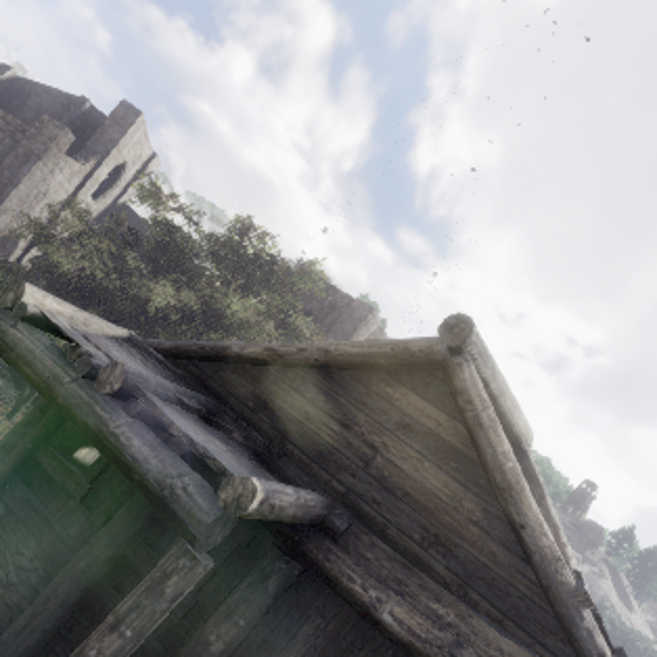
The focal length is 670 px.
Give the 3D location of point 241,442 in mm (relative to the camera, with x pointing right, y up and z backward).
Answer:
(-1230, -1631, -9171)

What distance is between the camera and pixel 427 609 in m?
7.64

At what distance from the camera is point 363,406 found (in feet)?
29.6

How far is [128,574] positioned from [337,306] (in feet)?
94.9

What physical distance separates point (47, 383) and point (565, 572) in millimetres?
6320

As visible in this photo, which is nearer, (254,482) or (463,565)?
(254,482)

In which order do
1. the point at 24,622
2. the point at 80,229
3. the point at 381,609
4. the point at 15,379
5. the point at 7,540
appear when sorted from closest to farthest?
the point at 381,609 → the point at 24,622 → the point at 7,540 → the point at 80,229 → the point at 15,379

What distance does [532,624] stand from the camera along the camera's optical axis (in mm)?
7401

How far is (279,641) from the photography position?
7.80 m

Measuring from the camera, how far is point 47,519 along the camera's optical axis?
30.2 ft

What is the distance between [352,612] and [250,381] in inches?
140

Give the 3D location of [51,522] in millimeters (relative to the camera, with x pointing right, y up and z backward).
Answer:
(-4095, -2876, -9182)

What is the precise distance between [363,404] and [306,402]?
811 mm

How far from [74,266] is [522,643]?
16752mm

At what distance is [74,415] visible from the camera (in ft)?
24.5

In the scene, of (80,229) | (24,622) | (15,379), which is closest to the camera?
(24,622)

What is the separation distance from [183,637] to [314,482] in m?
2.64

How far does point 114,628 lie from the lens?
6020 millimetres

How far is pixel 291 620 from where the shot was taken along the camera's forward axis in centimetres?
790

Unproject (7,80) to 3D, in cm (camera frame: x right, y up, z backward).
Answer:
(-1984, 1504, -4092)

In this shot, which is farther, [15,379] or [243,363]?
[15,379]

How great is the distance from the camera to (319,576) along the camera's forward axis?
8.12m

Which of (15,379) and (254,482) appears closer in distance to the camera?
(254,482)
